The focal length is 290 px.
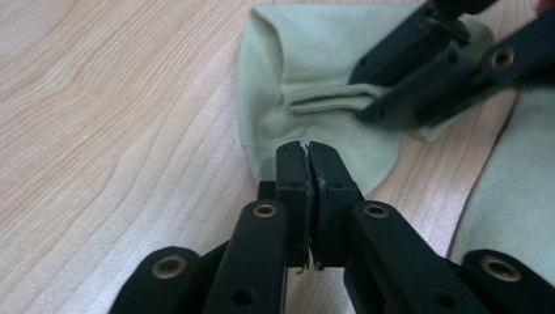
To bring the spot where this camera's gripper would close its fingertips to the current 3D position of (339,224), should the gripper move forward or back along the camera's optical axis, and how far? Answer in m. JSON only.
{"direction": "back", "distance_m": 0.039}

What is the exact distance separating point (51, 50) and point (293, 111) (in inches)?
5.13

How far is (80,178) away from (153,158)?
0.030m

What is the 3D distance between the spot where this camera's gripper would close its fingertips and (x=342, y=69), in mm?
47

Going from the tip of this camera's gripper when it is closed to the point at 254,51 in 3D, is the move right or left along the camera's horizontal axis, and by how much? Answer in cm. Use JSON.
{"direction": "left", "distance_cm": 1.9}

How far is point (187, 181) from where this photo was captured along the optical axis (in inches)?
4.48

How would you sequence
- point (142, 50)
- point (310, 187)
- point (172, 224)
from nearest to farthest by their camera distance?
point (310, 187) < point (172, 224) < point (142, 50)

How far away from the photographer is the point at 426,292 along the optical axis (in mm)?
47

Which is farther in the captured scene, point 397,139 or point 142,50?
point 142,50

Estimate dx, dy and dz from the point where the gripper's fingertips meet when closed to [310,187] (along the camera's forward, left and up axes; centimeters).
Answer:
(-3.0, 0.0, -0.1)

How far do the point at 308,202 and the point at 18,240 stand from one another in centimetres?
10.9

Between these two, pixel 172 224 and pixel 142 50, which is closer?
pixel 172 224

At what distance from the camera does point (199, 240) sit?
0.343ft

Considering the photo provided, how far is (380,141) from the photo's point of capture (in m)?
0.105

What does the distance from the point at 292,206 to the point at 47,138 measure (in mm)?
115

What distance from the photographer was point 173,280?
54 millimetres

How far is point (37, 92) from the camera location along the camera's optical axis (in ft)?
0.431

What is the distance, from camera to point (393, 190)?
4.39 inches

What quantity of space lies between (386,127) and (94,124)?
0.400ft

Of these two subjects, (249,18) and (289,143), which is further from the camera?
(249,18)

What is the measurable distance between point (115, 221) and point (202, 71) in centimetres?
7.6

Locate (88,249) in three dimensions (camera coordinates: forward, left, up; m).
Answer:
(0.103, 0.069, -0.034)

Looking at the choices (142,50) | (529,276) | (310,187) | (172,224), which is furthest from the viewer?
(142,50)

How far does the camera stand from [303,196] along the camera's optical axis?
0.075 meters

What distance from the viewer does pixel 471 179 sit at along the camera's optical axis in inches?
4.50

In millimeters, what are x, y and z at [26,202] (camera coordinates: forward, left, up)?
(110, 98, -18)

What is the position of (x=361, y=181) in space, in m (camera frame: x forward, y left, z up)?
(0.098, -0.029, -0.008)
